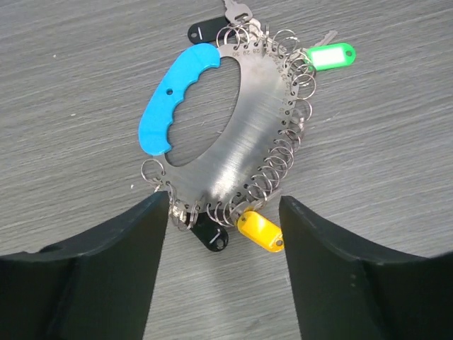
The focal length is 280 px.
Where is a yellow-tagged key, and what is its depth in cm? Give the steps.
Pixel: (253, 226)
Edges: (255, 242), (269, 221)
Size in the image = √((269 − 255)² + (242 − 221)²) = 25 px
Actual size ≈ 2.1 cm
Depth = focal length × actual size / size in the image = 280 × 2.1 / 25 = 23.5 cm
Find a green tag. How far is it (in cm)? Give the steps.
Pixel: (334, 56)
Edges: (310, 60), (354, 52)
Size in the image = √((354 − 310)² + (60 − 52)²) = 45 px
Actual size ≈ 4.2 cm
Depth = focal length × actual size / size in the image = 280 × 4.2 / 45 = 26.1 cm
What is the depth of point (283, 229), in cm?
14.3
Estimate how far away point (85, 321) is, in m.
0.070
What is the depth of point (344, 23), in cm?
26.0
